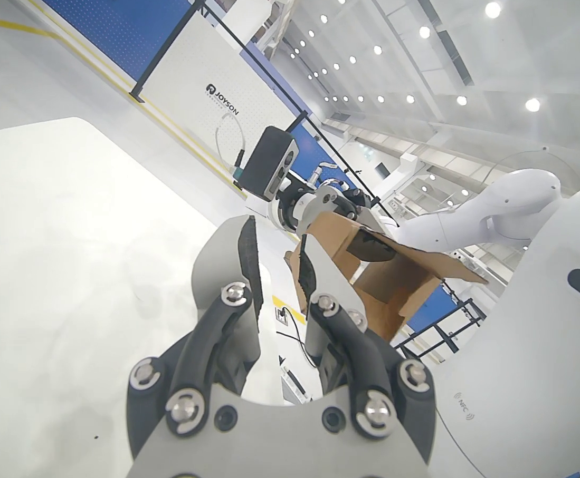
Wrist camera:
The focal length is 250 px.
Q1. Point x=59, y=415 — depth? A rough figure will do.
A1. 19 cm

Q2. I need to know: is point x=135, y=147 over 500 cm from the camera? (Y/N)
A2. N

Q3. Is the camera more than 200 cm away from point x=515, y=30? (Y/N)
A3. Y

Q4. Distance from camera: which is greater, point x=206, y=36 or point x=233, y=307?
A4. Point x=206, y=36

